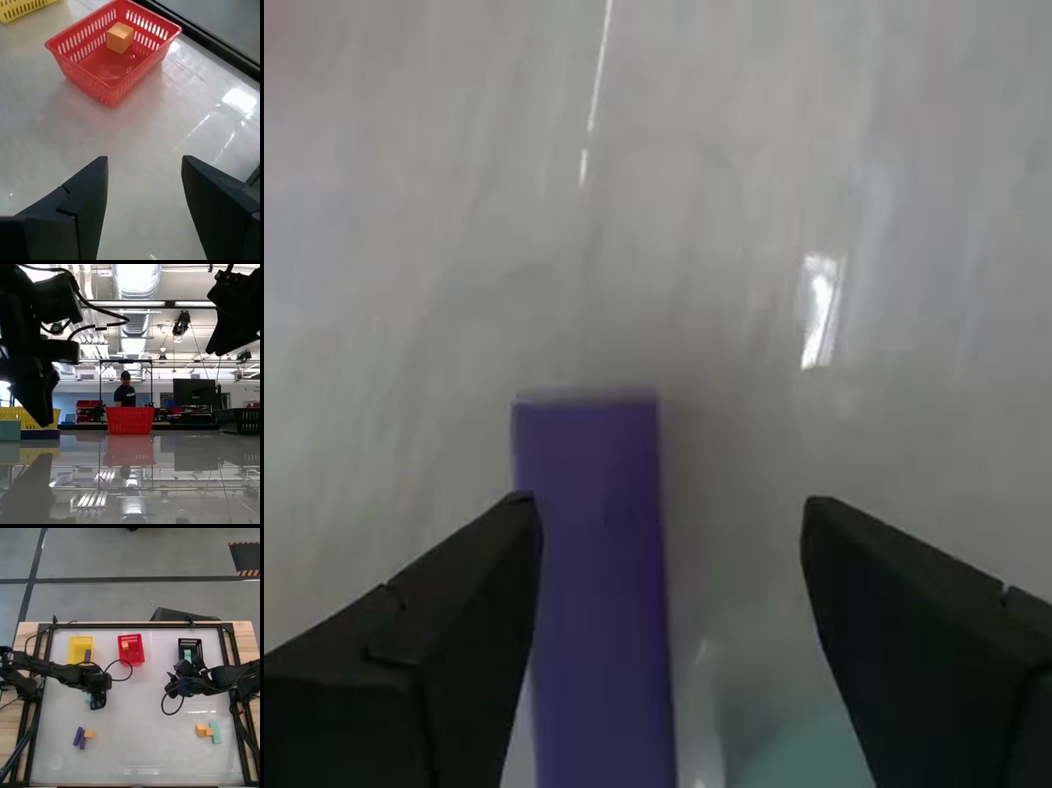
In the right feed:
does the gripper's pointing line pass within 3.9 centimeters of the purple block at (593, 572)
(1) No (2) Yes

2

